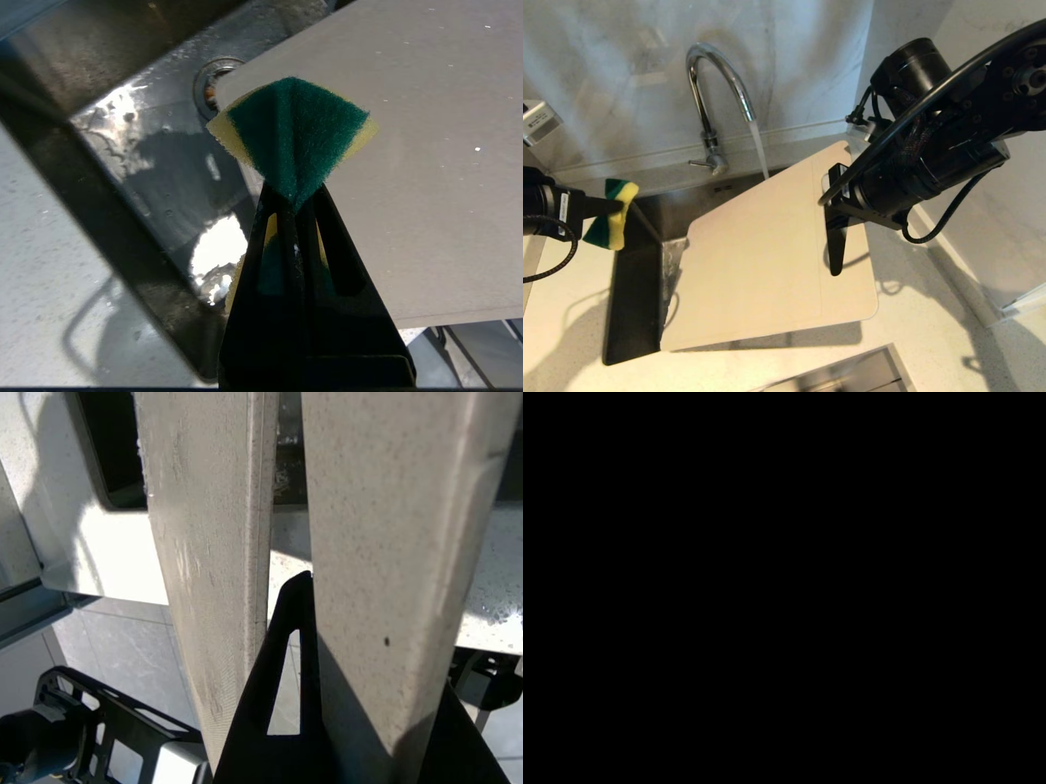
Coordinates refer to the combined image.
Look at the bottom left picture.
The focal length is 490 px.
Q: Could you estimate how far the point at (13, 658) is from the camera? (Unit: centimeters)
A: Roughly 229.5 cm.
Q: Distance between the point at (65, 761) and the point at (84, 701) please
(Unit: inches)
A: Roughly 3.0 in.
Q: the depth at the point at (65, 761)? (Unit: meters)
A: Roughly 0.617 m.
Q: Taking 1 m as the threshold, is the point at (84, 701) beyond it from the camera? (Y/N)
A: N.
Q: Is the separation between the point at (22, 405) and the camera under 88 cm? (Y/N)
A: Y.
